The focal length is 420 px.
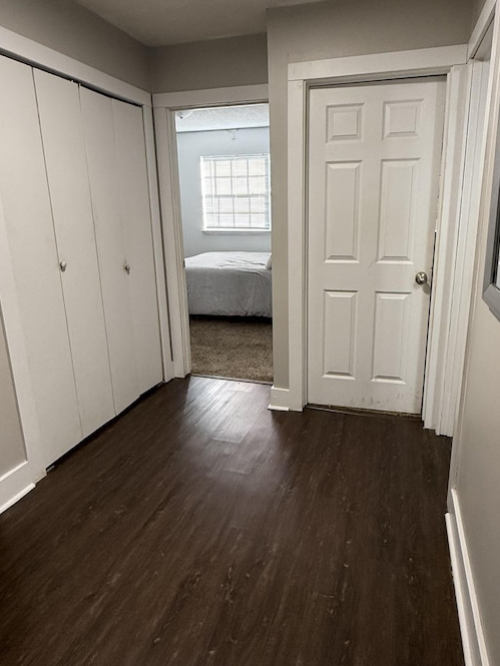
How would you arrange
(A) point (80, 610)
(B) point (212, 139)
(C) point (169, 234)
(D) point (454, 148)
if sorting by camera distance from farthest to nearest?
(B) point (212, 139) → (C) point (169, 234) → (D) point (454, 148) → (A) point (80, 610)

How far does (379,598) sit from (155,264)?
2404 mm

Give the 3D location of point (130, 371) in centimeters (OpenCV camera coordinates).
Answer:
(-80, 25, 287)

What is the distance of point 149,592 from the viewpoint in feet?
5.12

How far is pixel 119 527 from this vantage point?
1.87m

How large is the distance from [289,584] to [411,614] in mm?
418

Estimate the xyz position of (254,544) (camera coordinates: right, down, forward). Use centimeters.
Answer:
(2, 84, 173)

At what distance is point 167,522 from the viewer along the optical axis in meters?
1.88

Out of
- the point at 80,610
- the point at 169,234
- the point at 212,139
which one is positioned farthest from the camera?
the point at 212,139

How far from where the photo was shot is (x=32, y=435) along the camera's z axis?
213 centimetres

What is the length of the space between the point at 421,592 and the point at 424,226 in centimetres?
177

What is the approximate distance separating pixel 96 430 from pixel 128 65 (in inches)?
89.1

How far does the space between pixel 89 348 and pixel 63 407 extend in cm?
35

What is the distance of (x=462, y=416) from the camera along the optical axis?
1.66m

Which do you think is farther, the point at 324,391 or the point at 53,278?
the point at 324,391

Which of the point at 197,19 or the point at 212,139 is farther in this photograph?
the point at 212,139

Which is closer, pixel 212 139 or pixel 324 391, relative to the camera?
pixel 324 391

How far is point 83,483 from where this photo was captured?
217 cm

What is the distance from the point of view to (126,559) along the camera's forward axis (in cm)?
170

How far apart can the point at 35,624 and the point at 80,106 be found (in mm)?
2311

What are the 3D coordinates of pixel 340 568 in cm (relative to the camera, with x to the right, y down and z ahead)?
(34, 88, 161)

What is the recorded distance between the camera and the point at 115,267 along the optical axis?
8.62ft

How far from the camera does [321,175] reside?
2376 millimetres
